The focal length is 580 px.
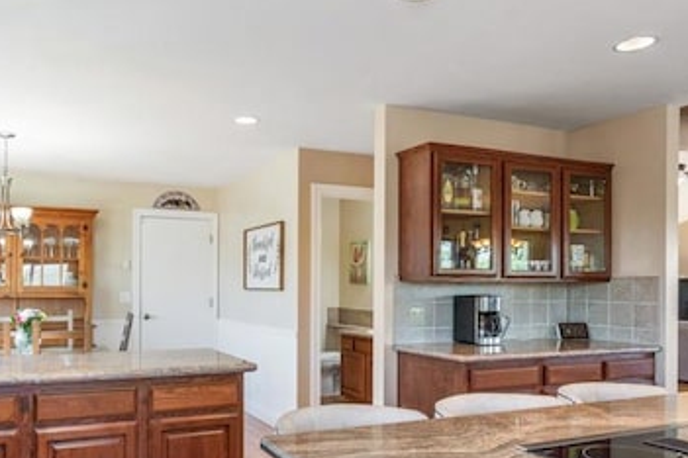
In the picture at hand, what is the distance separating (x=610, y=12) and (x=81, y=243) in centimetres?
480

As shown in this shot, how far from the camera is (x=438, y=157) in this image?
363cm

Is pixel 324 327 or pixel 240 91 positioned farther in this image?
pixel 324 327

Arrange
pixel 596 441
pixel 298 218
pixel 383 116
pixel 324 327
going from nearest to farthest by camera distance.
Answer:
pixel 596 441
pixel 383 116
pixel 298 218
pixel 324 327

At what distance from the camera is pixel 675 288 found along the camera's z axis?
13.0ft

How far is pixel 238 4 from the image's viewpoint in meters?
2.37

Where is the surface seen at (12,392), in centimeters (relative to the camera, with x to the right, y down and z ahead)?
(-124, 61, 198)

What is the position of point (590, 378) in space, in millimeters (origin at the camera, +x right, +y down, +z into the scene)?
(1458, 920, 3697)

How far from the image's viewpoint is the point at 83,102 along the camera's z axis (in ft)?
11.4

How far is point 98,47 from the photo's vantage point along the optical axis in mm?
2699

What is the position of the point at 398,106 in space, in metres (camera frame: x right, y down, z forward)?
(0.31, -0.75, 3.83)

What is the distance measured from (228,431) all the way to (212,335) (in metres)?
3.97

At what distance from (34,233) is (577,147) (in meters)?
4.79

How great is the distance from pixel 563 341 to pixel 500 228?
0.95 metres

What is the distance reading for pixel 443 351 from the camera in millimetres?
3447

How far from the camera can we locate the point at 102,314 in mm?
5832

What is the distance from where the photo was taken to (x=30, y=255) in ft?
17.5

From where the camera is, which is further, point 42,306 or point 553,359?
point 42,306

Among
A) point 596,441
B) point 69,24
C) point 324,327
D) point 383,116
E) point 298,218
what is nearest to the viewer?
point 596,441

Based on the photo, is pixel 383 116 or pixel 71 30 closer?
pixel 71 30

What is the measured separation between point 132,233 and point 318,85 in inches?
138

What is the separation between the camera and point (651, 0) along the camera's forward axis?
259cm

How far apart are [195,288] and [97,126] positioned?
2.59m
